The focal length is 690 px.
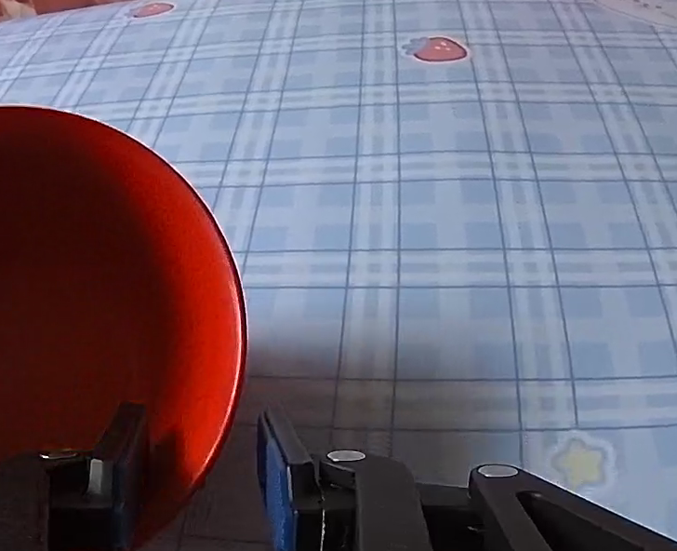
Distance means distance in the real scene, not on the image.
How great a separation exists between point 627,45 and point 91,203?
280mm

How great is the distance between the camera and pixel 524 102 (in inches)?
11.40

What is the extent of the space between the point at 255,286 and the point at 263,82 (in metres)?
0.129

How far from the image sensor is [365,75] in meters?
0.315

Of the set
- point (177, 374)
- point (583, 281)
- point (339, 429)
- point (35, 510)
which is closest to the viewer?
point (35, 510)

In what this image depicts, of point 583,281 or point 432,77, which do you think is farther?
point 432,77

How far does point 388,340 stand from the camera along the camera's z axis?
21.2 centimetres

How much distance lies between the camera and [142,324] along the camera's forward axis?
0.159 m

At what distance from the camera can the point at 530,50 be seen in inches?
12.55

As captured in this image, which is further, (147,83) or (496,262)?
(147,83)

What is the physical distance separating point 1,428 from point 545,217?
0.188m

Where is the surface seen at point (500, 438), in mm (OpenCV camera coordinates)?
(46, 44, 186)

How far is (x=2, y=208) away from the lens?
0.506 feet

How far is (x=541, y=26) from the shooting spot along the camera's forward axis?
0.337 m

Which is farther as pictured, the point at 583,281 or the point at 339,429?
the point at 583,281

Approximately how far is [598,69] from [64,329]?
26.3cm

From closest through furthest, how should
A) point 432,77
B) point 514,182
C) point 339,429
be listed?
point 339,429, point 514,182, point 432,77

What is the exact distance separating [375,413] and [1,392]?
101 mm

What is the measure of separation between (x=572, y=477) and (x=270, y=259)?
12.4cm

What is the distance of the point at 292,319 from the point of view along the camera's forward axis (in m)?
0.220

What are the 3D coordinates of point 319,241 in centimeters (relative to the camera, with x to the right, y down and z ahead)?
(-0.7, -1.2, 24.4)

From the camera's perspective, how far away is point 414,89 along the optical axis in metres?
0.303

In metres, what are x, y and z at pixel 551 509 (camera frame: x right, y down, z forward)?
(0.028, 0.029, 0.083)
